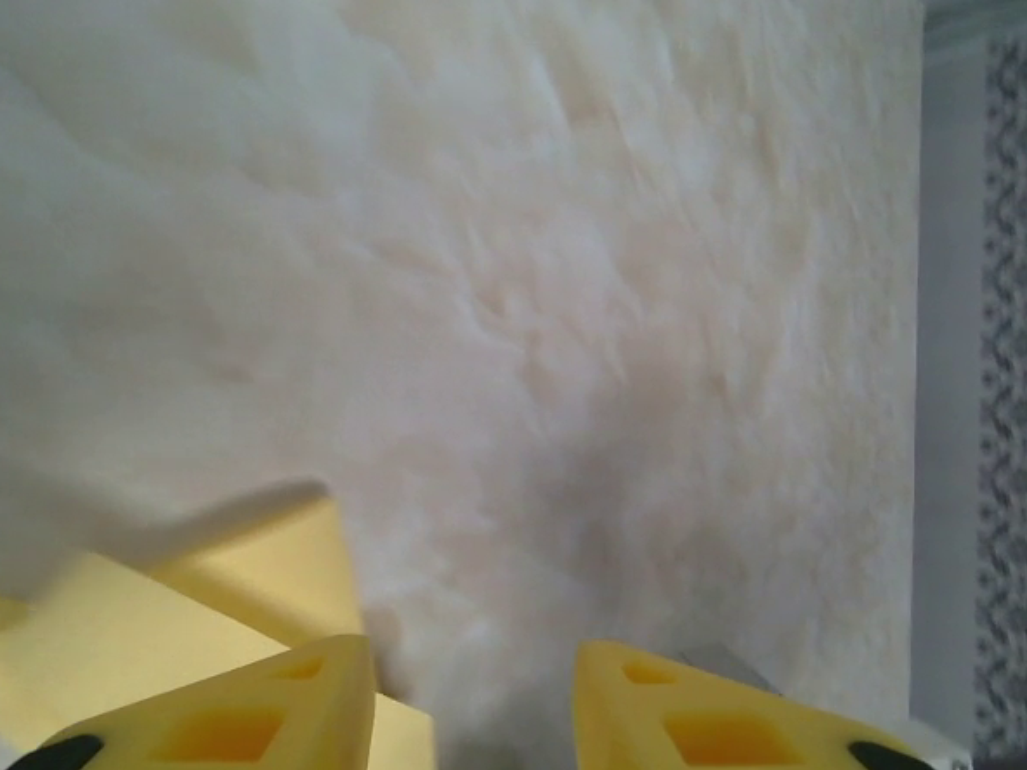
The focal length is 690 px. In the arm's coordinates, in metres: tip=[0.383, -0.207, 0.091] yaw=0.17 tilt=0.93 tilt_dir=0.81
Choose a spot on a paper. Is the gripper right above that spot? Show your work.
Paper: at (183, 604)
Going straight down, the gripper lands at: (239, 598)
Error right in the image ~ -0.008 m
Error up in the image ~ -0.001 m
Image right, in the arm's axes = (cos(yaw), sin(yaw)) = (cos(0.17), sin(0.17)) = (0.986, 0.169)
Image up, in the arm's axes = (-sin(yaw), cos(yaw)) = (-0.169, 0.986)
Move = error right * image right + error up * image up = -0.008 * (0.986, 0.169) + (-0.001) * (-0.169, 0.986) = (-0.008, -0.002) m
Goal = tip + move = (0.383, -0.207) + (-0.008, -0.002) = (0.375, -0.209) m
Distance to move = sqrt((-0.008)**2 + (-0.002)**2) = 0.008 m
Lined up (within 0.02 m)? 0.008 < 0.02, so yes
